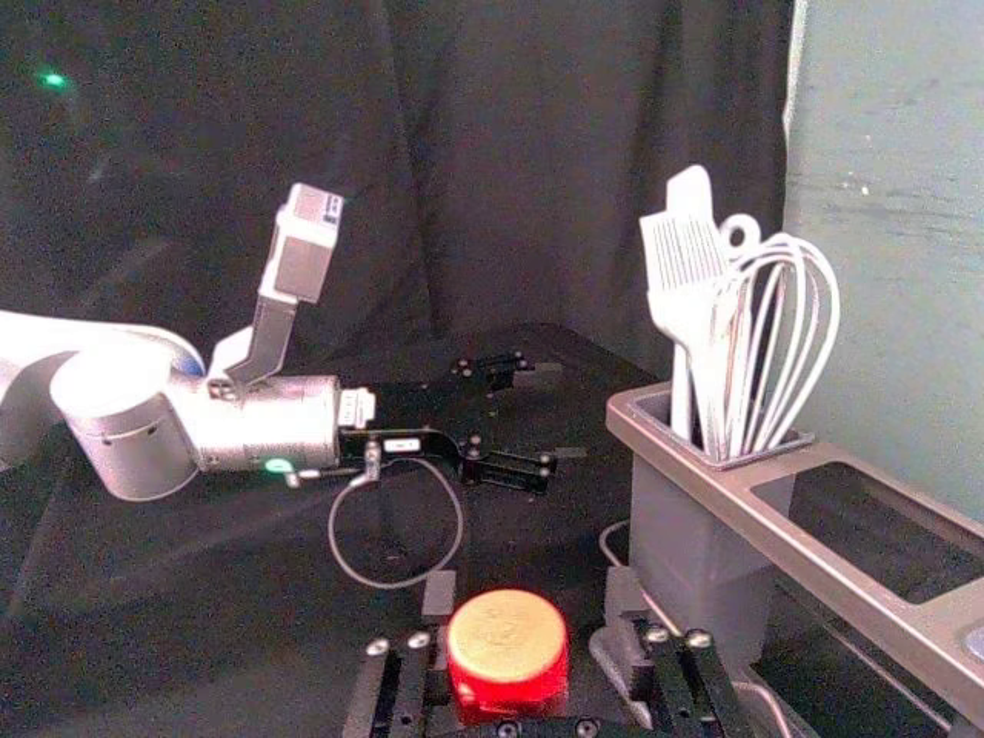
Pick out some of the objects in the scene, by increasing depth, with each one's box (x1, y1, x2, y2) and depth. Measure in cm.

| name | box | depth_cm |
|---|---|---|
| gray utensil holder | [629, 386, 813, 670] | 25.1 |
| white spatula | [667, 165, 713, 441] | 26.7 |

